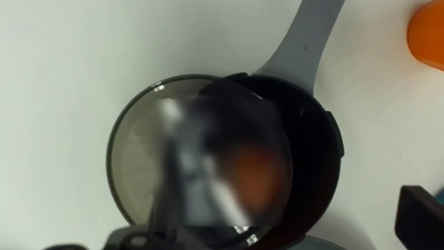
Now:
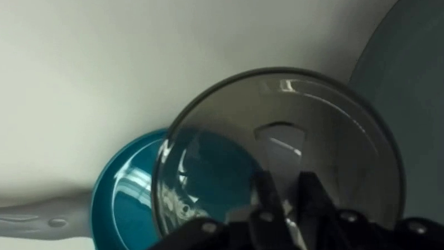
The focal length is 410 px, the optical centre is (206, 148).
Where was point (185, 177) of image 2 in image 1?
out of view
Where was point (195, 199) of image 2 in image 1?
out of view
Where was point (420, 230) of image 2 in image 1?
on the gripper
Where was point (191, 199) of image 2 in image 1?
out of view
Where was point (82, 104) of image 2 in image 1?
out of view
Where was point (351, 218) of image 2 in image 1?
on the gripper
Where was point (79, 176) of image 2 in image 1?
out of view
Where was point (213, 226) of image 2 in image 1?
on the gripper
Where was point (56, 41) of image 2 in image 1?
out of view
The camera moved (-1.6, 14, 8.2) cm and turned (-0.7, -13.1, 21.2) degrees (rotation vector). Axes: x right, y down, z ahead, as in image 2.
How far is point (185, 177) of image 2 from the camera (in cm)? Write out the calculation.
Same point in image 1: out of view, so can't triangulate
Depth by eye ~ 18.4 cm
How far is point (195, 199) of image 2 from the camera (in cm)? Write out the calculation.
Same point in image 1: out of view, so can't triangulate
Depth by eye ~ 18.3 cm
